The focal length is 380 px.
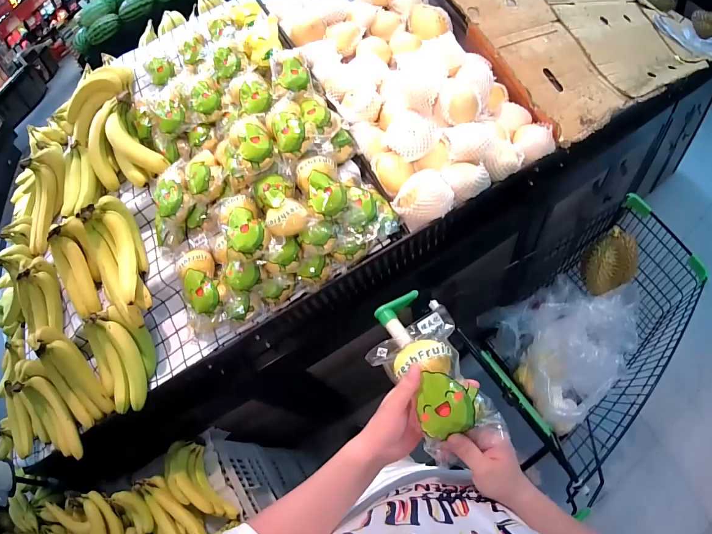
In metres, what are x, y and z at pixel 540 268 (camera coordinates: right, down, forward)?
(0.748, 0.008, 1.413)

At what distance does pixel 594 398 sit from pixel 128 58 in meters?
1.541

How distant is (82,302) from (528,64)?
1284 mm

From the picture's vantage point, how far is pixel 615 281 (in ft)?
3.145

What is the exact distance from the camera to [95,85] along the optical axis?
0.695 meters

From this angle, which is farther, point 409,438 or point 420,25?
point 420,25

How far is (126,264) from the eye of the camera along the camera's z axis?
25.31 inches

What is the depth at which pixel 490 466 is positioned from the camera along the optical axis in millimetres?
364

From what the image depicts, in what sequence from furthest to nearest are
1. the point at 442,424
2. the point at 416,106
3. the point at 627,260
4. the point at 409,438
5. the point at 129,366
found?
the point at 627,260 > the point at 416,106 > the point at 129,366 > the point at 409,438 > the point at 442,424

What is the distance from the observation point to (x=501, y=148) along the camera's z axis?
0.714 m

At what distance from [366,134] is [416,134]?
111 millimetres

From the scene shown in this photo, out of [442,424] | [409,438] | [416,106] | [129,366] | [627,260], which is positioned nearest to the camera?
[442,424]

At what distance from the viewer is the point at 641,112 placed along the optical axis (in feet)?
2.806

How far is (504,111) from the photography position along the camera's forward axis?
76.7cm

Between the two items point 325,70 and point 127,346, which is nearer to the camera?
point 127,346

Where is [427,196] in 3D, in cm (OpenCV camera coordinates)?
(13.0, -12.9, 67.6)

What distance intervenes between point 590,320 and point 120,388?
1.238 metres

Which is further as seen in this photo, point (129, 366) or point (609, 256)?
point (609, 256)

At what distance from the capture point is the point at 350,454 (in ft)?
1.312

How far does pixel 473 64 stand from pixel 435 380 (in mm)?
693

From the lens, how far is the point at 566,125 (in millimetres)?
854

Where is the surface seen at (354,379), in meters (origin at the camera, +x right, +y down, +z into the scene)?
(-0.008, 0.328, 1.075)

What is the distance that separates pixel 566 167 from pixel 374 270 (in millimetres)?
573
